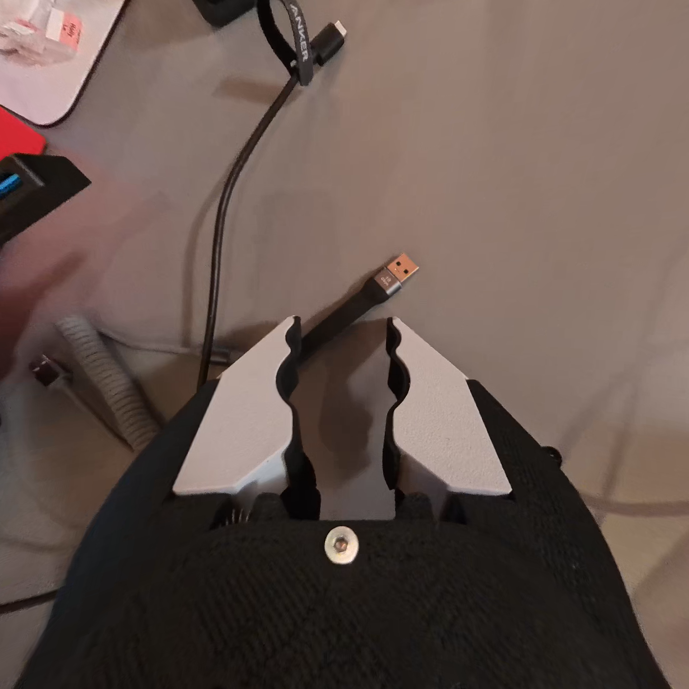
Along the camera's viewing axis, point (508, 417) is 80 mm out.
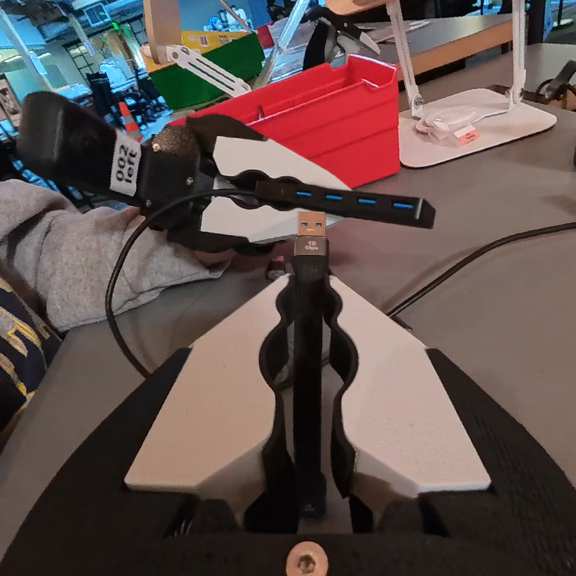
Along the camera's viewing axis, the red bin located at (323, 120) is 371 mm out.
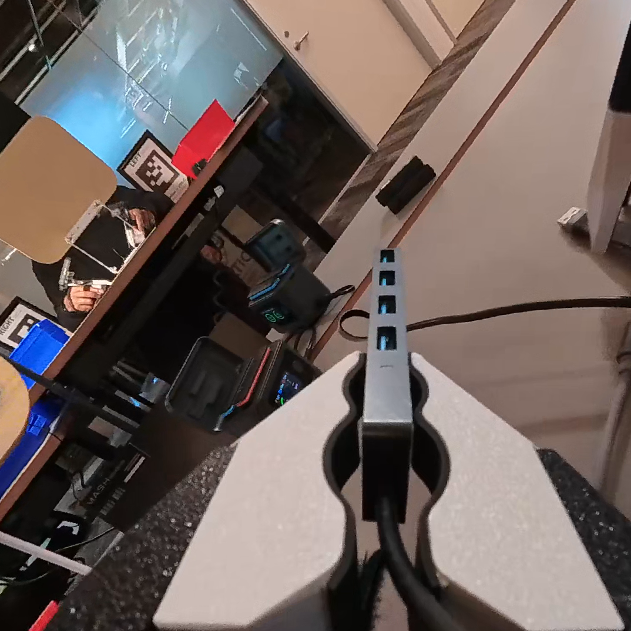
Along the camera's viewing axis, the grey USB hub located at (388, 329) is 132 mm out.
